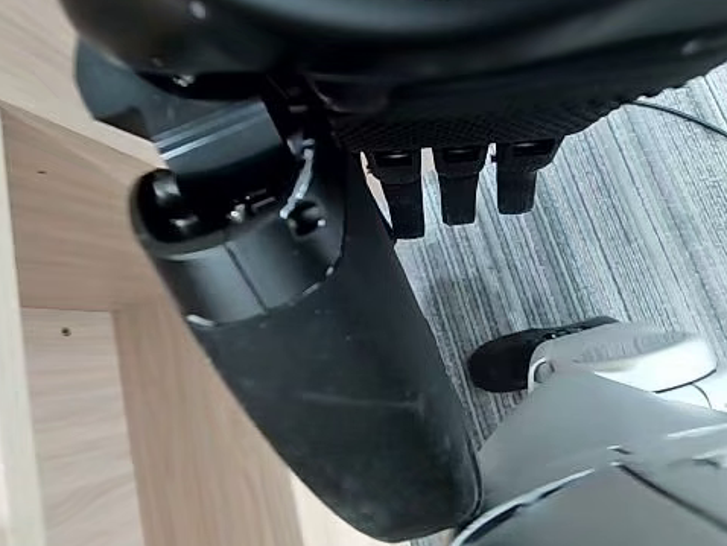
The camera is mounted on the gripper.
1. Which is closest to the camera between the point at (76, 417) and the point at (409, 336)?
the point at (409, 336)
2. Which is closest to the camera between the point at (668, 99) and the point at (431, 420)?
the point at (431, 420)
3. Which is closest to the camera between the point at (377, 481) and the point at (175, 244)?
the point at (175, 244)
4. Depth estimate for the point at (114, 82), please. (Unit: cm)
6.0 centimetres
